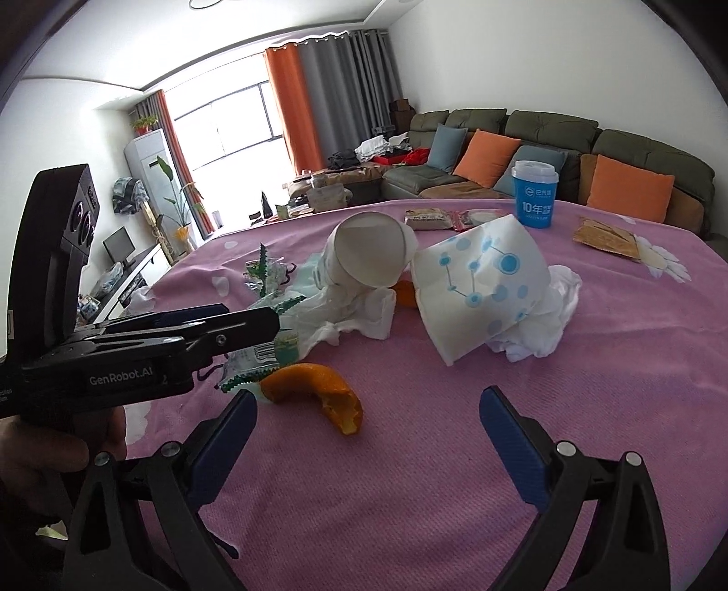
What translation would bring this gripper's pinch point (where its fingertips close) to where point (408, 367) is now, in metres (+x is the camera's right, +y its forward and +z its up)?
(0.025, 0.037, 0.005)

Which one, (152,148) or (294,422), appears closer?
(294,422)

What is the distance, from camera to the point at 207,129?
2922 mm

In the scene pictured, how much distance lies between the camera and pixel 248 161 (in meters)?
3.488

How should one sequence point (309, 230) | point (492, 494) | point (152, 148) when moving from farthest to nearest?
1. point (152, 148)
2. point (309, 230)
3. point (492, 494)

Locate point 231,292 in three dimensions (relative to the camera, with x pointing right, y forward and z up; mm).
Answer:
(-144, 275, 24)

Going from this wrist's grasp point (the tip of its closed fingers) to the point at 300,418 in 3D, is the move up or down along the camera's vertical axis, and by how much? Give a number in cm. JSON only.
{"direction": "down", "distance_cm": 2.3}

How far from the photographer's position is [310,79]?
2579 mm

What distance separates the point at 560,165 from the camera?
3.324 ft

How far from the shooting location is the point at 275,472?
12.6 centimetres

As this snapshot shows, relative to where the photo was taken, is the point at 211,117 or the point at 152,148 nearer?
the point at 152,148

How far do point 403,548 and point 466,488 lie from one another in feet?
0.130

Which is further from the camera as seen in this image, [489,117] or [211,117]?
[211,117]

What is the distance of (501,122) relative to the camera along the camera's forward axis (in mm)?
1474

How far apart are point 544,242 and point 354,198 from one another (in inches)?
91.02

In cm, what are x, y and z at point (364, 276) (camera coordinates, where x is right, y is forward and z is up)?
(-0.1, 18.3, 2.6)

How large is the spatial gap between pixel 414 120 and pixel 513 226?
3234mm

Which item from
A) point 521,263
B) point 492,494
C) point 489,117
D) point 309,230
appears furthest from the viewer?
point 489,117

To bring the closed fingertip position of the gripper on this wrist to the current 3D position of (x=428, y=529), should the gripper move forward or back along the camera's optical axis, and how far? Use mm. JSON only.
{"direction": "back", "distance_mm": 37}

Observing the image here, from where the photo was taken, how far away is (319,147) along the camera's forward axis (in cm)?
318.8

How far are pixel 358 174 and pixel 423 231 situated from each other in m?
2.214

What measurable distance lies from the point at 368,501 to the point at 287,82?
13.160ft

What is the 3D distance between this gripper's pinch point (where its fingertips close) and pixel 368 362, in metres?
0.047

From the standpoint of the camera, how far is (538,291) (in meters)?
0.134

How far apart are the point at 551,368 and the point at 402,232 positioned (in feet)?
0.425

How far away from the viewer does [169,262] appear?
260.6 cm

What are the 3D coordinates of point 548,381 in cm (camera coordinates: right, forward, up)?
(10.6, 13.5, -3.8)
